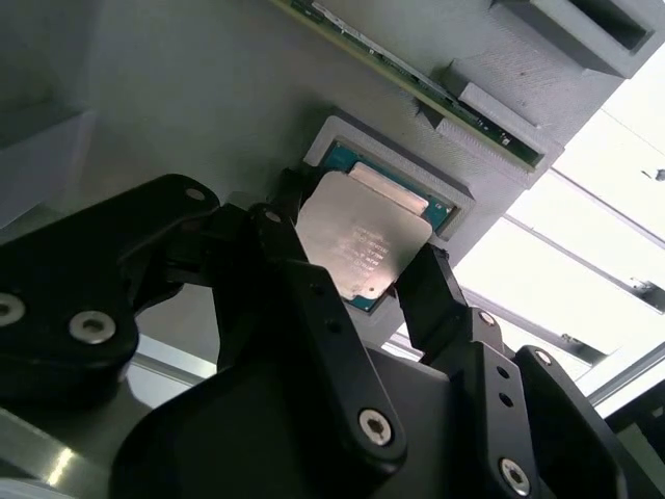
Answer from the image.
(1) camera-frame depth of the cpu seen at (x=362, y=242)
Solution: 142 mm
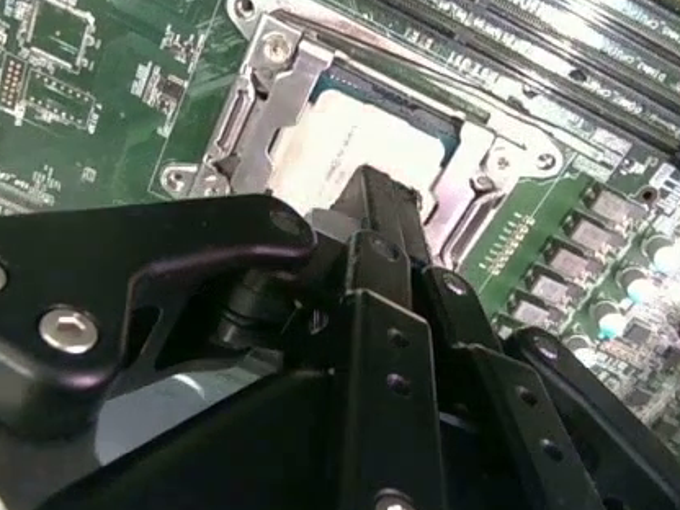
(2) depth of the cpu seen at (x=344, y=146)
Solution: 182 mm
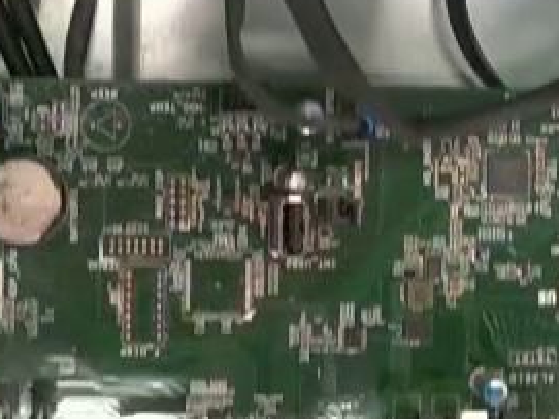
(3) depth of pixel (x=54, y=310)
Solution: 200 mm
